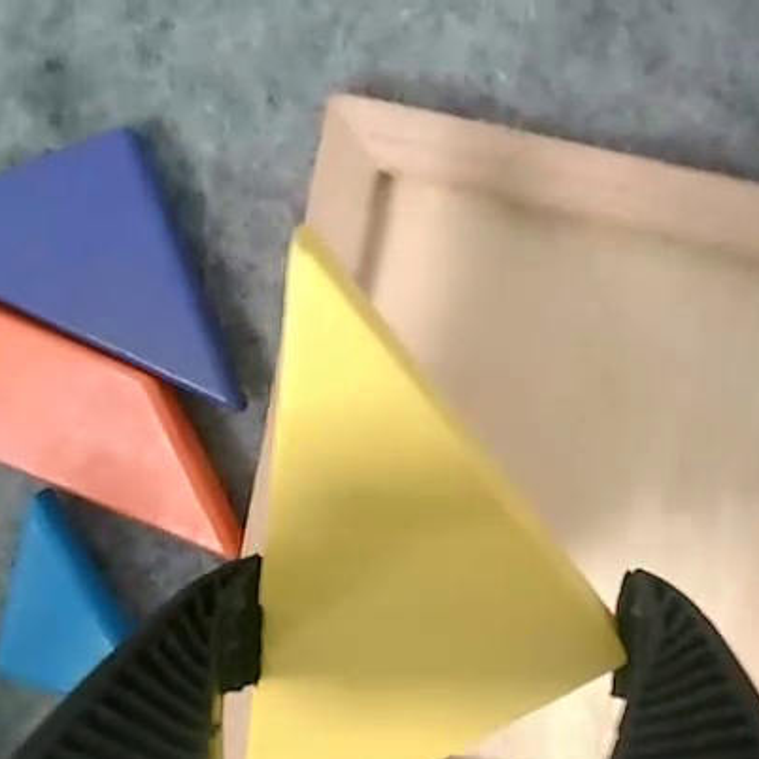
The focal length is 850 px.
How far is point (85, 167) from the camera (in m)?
0.138
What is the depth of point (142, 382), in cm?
14.4
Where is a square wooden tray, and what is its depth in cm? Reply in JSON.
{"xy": [691, 435], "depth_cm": 14.3}
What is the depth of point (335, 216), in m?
0.137
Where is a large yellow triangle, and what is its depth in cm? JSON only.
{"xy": [389, 569], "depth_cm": 11.1}
